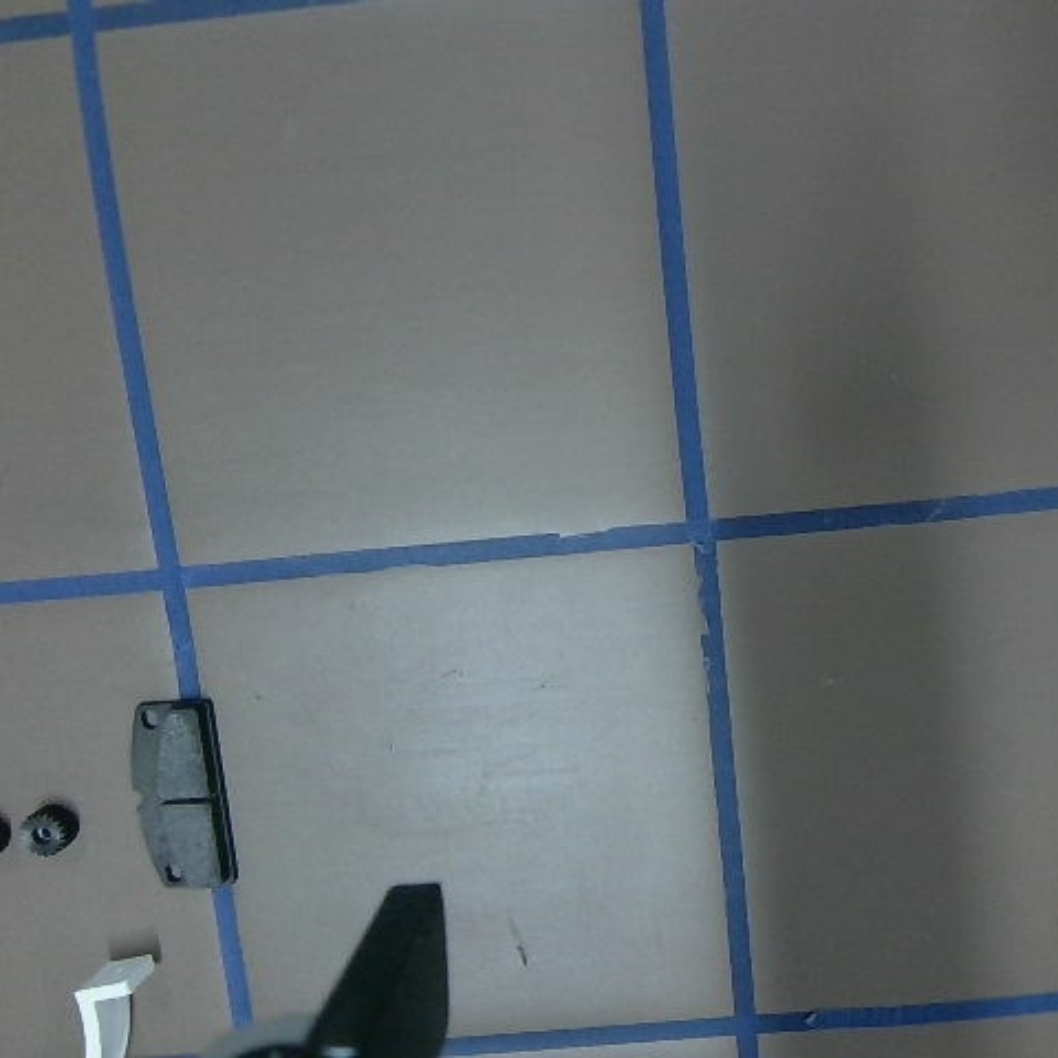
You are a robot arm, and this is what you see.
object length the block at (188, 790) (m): 0.088
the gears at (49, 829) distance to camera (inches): 18.8
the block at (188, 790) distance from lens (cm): 46.3
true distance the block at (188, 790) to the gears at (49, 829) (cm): 7.6
